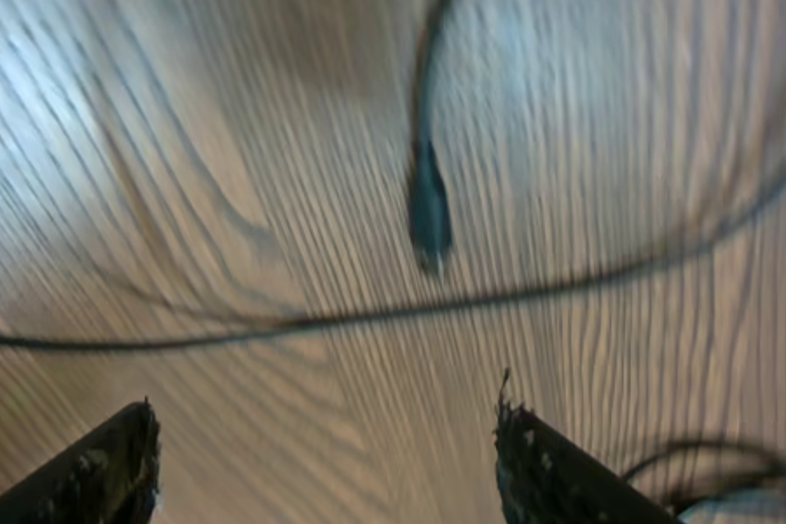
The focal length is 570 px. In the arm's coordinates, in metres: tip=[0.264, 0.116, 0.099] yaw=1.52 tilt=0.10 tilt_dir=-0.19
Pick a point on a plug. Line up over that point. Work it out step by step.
Plug: pixel (430, 217)
Where the gripper would land: (336, 162)
Offset right in the image ~ 0.032 m
Offset up in the image ~ -0.020 m
Image right, in the arm's axes = (cos(yaw), sin(yaw)) = (cos(1.52), sin(1.52)) = (0.051, 0.999)
Image up, in the arm's axes = (-sin(yaw), cos(yaw)) = (-0.999, 0.051)
Move = offset right * image right + offset up * image up = 0.032 * (0.051, 0.999) + (-0.020) * (-0.999, 0.051) = (0.022, 0.031) m
Target = tip + move = (0.264, 0.116) + (0.022, 0.031) = (0.286, 0.147) m
Length of the move = sqrt(0.022**2 + 0.031**2) = 0.038 m
Lined up already (within 0.02 m)? 0.038 >= 0.02, so no
